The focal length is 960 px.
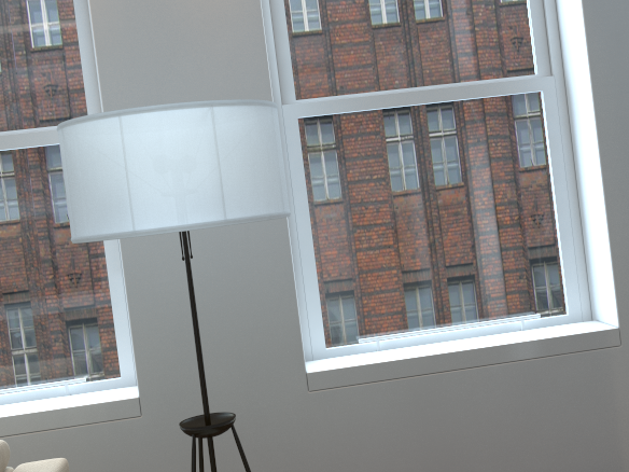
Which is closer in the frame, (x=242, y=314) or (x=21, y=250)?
(x=242, y=314)

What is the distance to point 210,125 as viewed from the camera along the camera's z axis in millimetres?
2807

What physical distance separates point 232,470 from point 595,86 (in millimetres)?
2273

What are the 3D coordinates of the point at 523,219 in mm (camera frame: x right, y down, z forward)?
(989, -79, 4457)

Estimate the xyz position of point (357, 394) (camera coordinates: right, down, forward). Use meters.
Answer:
(0.18, 0.68, 4.09)

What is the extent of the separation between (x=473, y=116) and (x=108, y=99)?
1.65 m

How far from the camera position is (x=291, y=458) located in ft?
13.4

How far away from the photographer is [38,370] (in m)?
4.33

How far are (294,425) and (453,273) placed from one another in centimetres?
103

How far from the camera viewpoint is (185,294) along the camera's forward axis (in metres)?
4.03

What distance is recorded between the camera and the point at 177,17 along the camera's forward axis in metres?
3.99

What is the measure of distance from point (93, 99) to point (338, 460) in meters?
1.92

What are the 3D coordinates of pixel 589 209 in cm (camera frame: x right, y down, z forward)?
(127, -12, 434)

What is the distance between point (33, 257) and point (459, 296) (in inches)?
75.9

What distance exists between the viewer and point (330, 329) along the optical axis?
14.5ft

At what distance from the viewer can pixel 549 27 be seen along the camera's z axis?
443cm

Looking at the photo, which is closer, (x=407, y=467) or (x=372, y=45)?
(x=407, y=467)

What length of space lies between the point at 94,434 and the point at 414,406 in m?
1.34

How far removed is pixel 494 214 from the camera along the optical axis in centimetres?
445

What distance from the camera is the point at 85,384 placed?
4.34 m

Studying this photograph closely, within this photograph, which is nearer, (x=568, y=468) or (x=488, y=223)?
(x=568, y=468)
